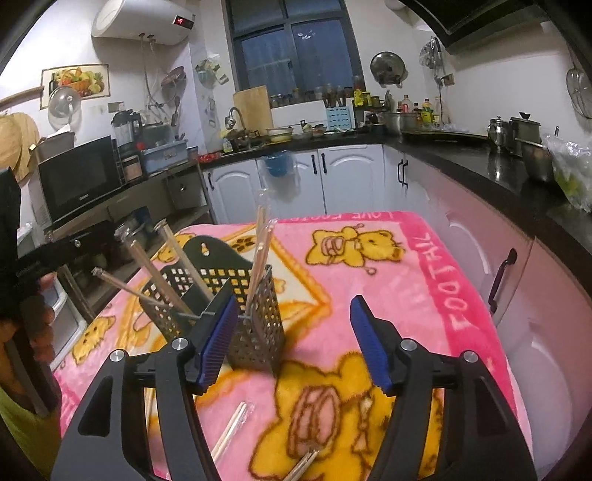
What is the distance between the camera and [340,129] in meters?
1.61

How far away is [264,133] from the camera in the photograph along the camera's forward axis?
5.810 ft

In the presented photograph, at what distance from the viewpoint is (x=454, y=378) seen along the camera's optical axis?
0.192 ft

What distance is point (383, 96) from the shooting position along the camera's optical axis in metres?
1.46

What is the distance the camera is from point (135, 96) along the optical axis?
1.12 metres

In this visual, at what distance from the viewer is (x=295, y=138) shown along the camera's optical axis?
148.4 centimetres

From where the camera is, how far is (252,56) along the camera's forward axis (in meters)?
1.61

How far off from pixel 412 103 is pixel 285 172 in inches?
40.51

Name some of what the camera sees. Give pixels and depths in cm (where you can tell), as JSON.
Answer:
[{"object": "holder", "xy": [255, 315], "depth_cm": 21.2}, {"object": "microwave", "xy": [77, 177]}]

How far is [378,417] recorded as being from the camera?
0.18 metres

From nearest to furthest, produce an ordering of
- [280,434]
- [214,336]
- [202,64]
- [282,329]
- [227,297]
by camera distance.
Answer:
[214,336] → [227,297] → [280,434] → [282,329] → [202,64]

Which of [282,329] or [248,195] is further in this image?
[248,195]

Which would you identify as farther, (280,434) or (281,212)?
(281,212)

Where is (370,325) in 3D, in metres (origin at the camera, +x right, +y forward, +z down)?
(0.034, 0.093, 0.037)

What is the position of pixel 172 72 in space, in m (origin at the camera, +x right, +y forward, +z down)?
(-1.021, 1.290, -1.433)

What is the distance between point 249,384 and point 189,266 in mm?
173

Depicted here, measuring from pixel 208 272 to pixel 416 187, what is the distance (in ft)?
2.61

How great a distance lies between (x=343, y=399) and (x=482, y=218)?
40.0cm
